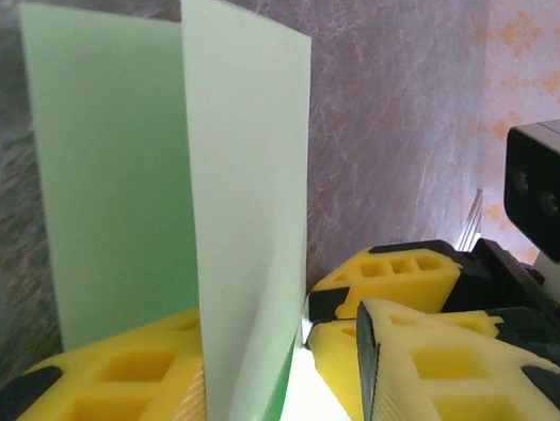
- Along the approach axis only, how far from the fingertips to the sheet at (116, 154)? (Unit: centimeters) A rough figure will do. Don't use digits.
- One centimetre.
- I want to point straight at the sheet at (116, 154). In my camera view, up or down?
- Up.
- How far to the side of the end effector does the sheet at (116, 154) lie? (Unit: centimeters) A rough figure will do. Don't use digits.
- Four centimetres to the left.
